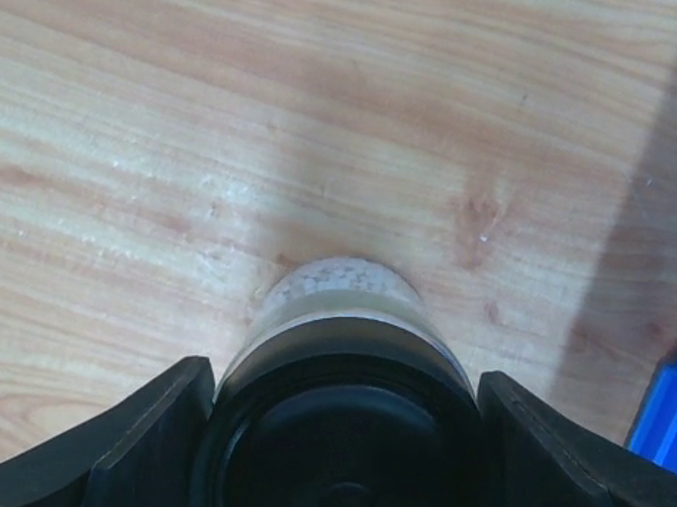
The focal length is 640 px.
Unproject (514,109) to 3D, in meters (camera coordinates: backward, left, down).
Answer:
(-0.215, -0.059, -0.048)

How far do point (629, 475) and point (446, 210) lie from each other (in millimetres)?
145

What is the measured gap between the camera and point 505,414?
4.67 inches

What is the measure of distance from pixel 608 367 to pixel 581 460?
156 mm

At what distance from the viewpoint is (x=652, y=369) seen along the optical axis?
22.8 cm

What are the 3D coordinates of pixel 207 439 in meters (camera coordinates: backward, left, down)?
(-0.118, 0.025, 0.035)

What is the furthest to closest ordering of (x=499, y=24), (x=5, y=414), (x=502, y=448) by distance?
(x=5, y=414)
(x=499, y=24)
(x=502, y=448)

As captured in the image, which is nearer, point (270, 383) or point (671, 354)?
point (270, 383)

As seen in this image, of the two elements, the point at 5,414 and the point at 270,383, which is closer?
the point at 270,383

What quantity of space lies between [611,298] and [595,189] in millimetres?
39

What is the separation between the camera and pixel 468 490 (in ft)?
0.387

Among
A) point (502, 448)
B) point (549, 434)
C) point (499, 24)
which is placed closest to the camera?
point (549, 434)

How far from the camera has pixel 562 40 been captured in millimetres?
211

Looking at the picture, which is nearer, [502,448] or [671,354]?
[502,448]

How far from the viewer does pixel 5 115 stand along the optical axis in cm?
21.6

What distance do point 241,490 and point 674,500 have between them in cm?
7.5

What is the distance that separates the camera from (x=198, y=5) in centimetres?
21.0

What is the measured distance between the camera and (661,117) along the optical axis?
0.704 feet

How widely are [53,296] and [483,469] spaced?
0.554ft

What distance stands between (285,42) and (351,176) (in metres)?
0.048

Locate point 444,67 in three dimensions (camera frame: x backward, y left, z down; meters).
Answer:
(-0.213, -0.035, -0.061)

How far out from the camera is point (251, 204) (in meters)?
0.220

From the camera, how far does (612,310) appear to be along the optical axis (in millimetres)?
225
